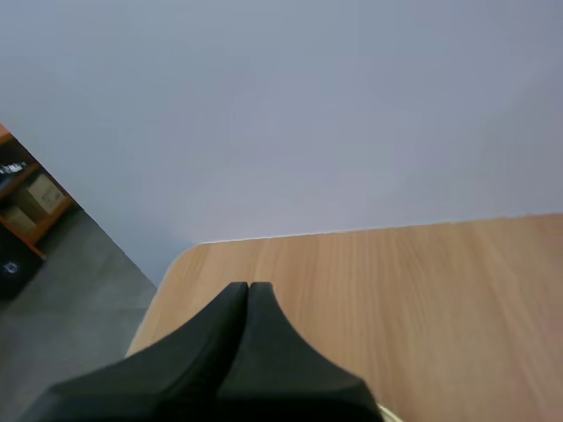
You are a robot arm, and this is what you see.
Q1. Estimate depth: the point at 224,271. Answer in centimeters.
A1. Roughly 46.9 cm from the viewpoint.

Q2. I need to know: is the point at 520,235 nearer the camera than the point at 505,119 is? Return a boolean.
A2. False

Q3. Could you estimate how far the point at 172,149 is from the camera? Answer in centimeters.
A3. Somewhere near 40.5 cm.

Q4. I'd like to know the distance between the point at 172,149 and the point at 520,235. Answer in centimeters.
A4. Somewhere around 41.1 cm.

